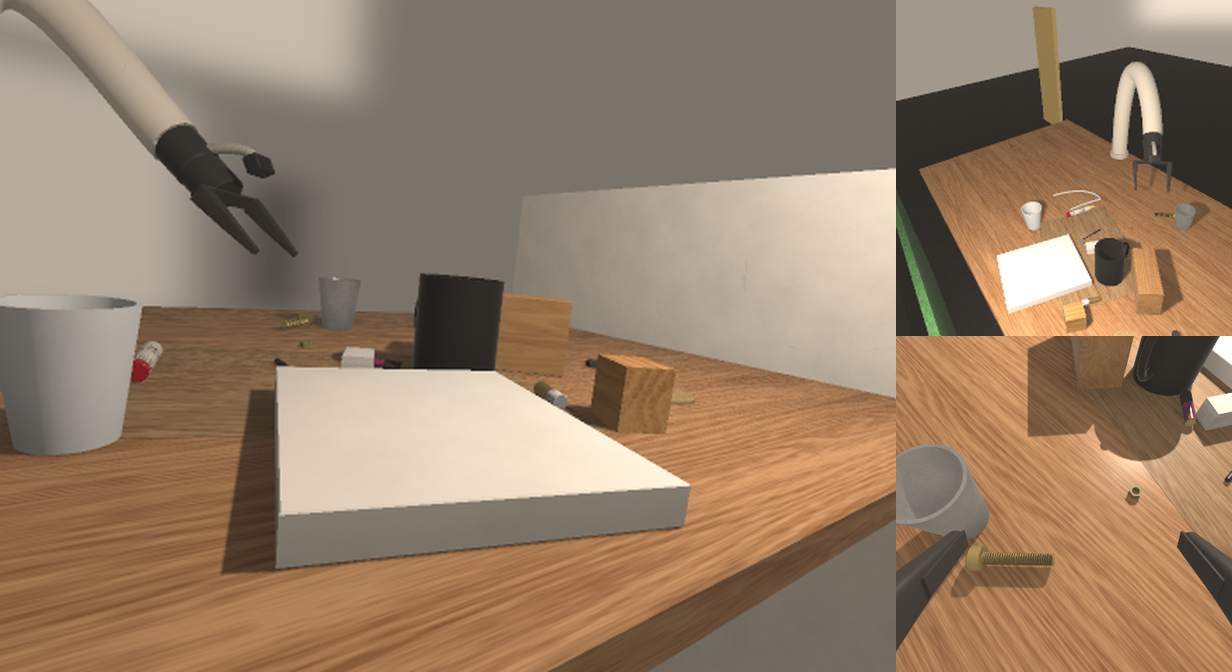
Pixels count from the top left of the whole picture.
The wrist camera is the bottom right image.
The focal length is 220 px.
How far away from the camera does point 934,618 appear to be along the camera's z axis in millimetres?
193

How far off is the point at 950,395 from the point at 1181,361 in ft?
1.001

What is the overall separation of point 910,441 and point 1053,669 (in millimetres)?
299

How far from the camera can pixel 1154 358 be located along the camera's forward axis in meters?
0.267

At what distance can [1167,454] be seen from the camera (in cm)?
25.9

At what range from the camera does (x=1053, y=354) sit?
0.342 meters

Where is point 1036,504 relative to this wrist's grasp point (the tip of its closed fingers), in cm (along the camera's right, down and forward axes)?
(-3.4, -1.6, 13.0)

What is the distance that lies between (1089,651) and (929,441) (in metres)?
0.292

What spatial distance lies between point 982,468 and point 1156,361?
0.829 ft

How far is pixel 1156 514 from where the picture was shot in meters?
0.228

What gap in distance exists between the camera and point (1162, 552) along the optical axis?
0.694ft

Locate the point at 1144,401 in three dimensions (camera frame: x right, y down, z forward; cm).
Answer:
(11.2, -14.2, 29.6)

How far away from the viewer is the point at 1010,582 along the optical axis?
0.204 meters

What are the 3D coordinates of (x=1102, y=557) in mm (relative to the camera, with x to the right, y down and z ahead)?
(38, 53, 211)

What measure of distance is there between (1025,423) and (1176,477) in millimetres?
199

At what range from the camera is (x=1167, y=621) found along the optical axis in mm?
187

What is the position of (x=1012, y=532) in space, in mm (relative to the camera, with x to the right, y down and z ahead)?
(-52, 29, 224)

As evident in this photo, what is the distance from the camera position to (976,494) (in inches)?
7.18

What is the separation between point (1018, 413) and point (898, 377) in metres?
0.199
